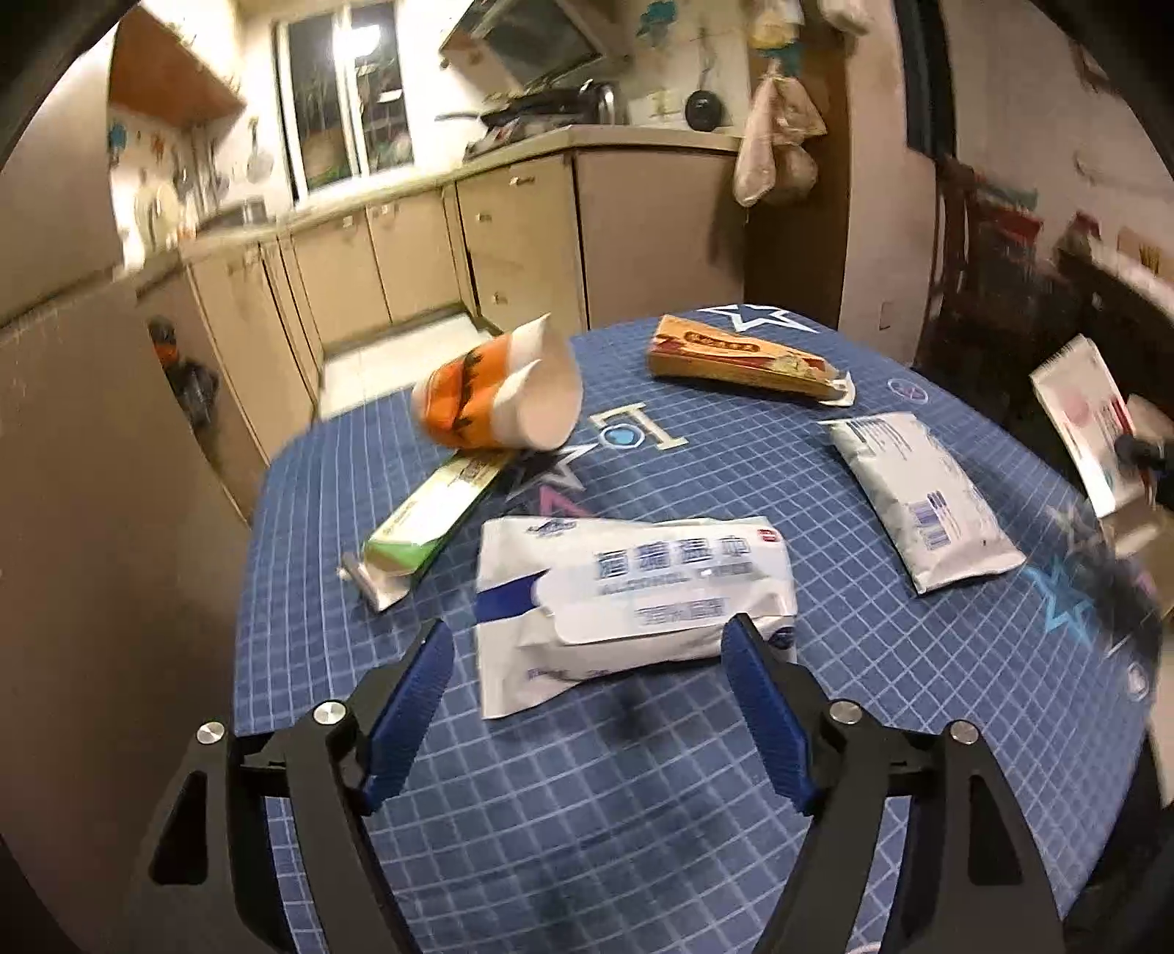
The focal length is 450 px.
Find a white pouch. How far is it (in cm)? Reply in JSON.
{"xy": [921, 500], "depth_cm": 19.6}
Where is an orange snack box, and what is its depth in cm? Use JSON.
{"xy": [742, 357], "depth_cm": 31.9}
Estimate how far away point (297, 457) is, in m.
0.324
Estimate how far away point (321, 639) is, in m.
0.190
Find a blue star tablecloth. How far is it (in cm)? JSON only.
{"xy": [661, 793], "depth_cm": 13.3}
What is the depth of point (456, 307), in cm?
220.5
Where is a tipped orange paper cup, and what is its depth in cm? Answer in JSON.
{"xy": [500, 397], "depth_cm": 22.6}
